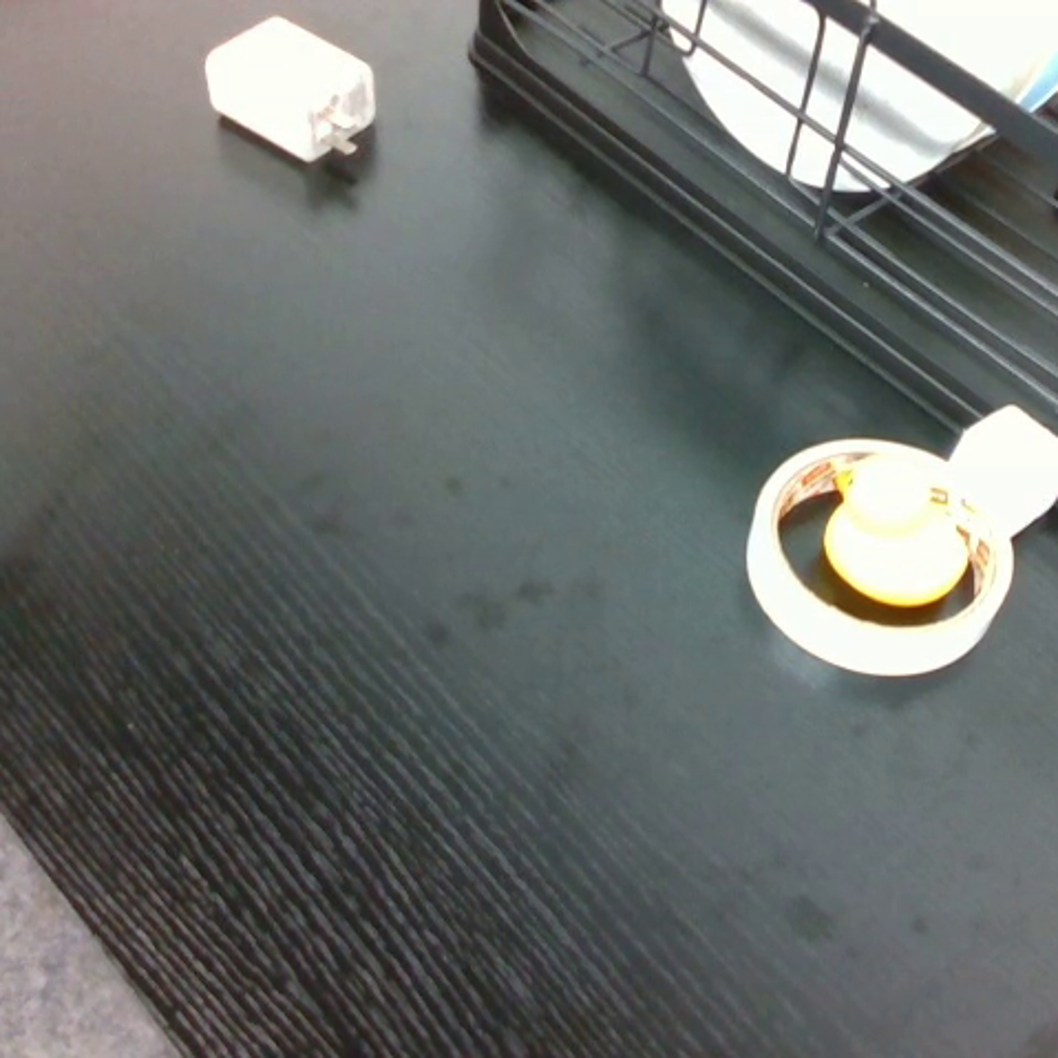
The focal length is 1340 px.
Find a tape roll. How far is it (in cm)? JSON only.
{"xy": [851, 643], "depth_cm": 45.9}
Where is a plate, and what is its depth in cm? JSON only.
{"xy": [906, 124], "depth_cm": 58.0}
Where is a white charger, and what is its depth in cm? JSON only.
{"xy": [288, 85], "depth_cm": 56.4}
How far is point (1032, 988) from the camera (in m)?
0.405
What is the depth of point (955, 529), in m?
0.483
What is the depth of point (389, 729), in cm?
42.5
